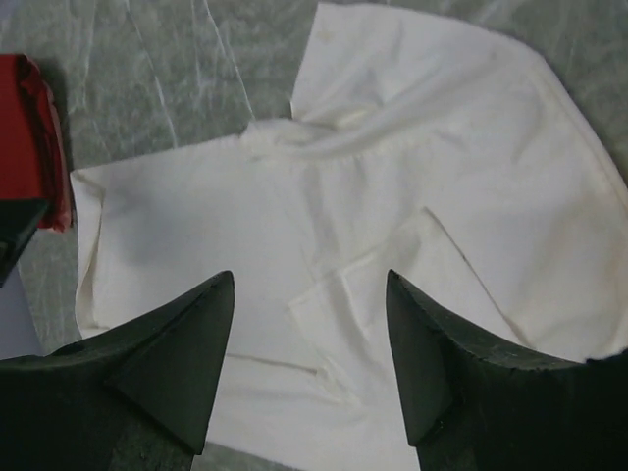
is pixel (581, 137) further away than 0.4 m from cam nope
Report the depth value at pixel (122, 130). Answer in m. From the viewpoint of this photo, pixel (122, 130) is 0.459 m away.
Is pixel (324, 262) more distant from the camera than 0.8 m? nope
how far is pixel (35, 335) from pixel (232, 51) in real life
Answer in m. Pixel (232, 51) and pixel (35, 335) sit about 0.688 m from each other.
Depth of pixel (286, 291) from the viewer, in m? Measured from the camera, pixel (286, 291) is 0.382 m away.
Pixel (373, 319) or pixel (35, 335), farther from camera? Comparing how far pixel (373, 319) and pixel (35, 335) are from the camera, the farther is pixel (35, 335).
